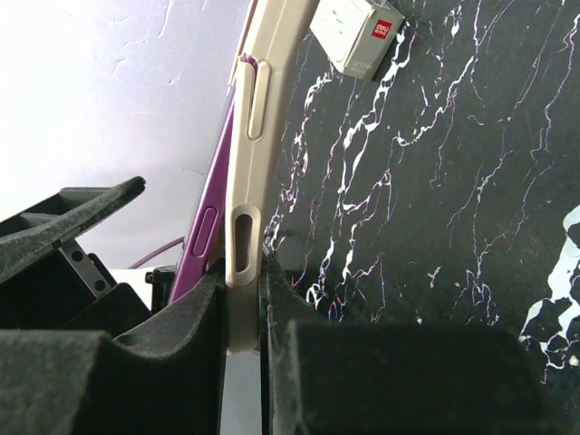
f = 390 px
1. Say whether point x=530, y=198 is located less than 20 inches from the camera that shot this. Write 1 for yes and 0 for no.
1
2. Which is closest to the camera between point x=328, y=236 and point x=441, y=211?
point x=441, y=211
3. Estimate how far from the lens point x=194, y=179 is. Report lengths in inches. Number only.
29
